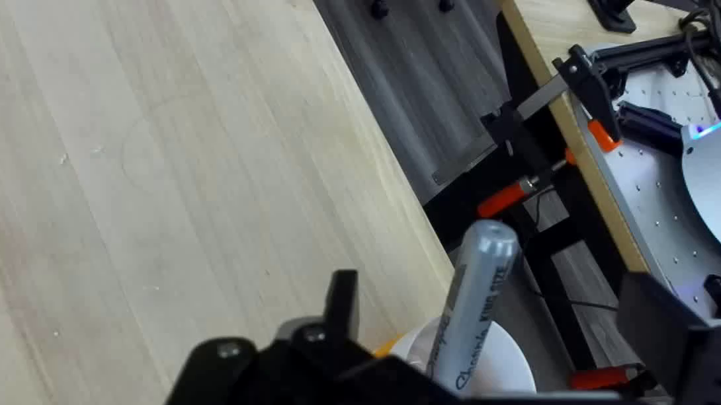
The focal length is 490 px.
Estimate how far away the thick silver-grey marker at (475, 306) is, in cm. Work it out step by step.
Real span ≈ 1.9 cm
Opposite edges: (447, 296), (492, 313)
Apparent span = √((492 - 447)² + (313 - 296)²) = 48 px
Depth = focal length × real span / apparent span = 490 × 1.9 / 48 = 19.4 cm
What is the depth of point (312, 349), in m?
0.109
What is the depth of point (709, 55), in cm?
65.6
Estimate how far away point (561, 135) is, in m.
0.506
